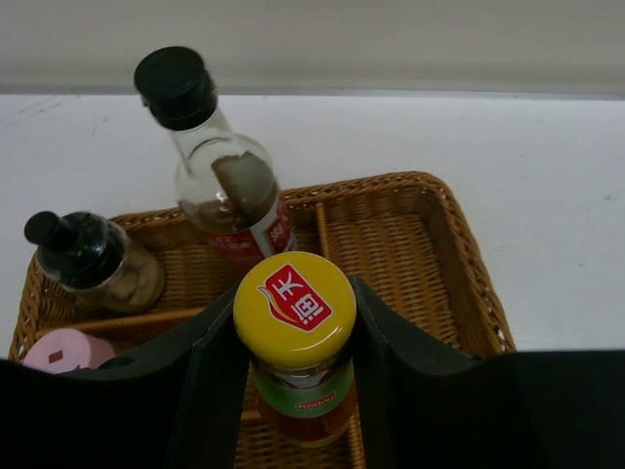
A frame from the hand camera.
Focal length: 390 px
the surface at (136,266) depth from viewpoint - 331 mm
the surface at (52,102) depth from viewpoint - 534 mm
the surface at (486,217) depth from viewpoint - 404 mm
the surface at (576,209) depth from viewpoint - 400 mm
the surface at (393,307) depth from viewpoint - 360 mm
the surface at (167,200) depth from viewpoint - 443 mm
